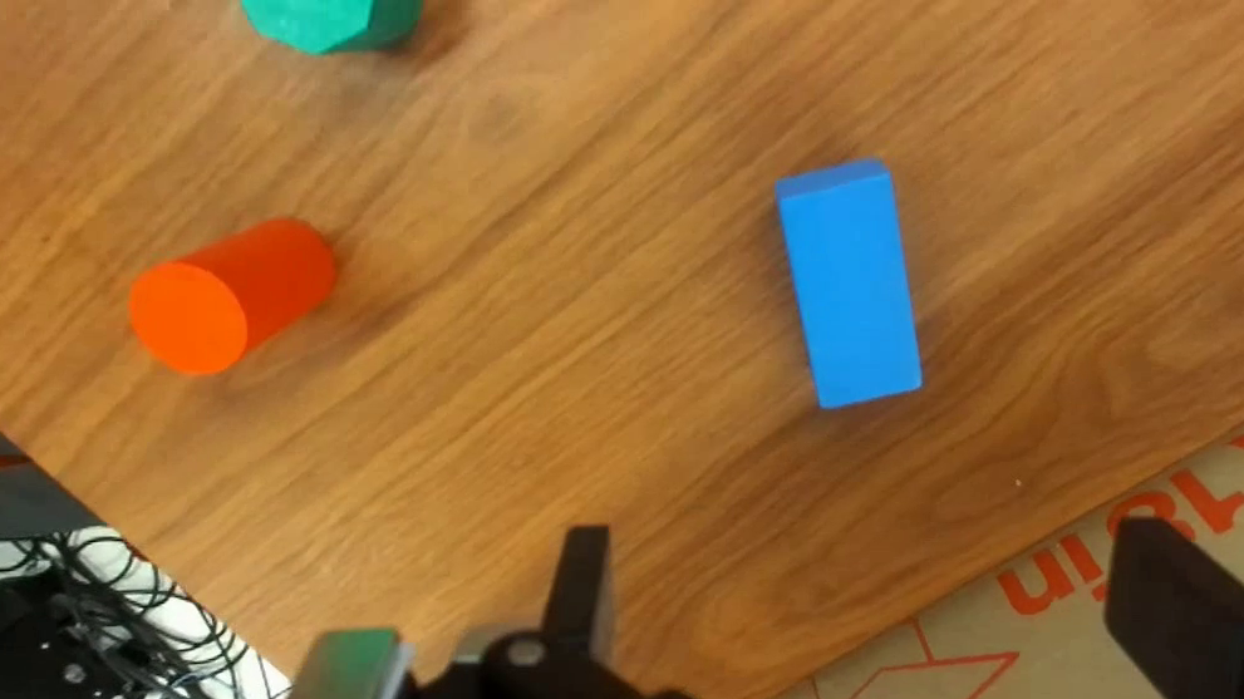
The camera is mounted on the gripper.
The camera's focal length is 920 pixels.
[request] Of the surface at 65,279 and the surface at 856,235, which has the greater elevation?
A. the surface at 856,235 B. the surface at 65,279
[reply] A.
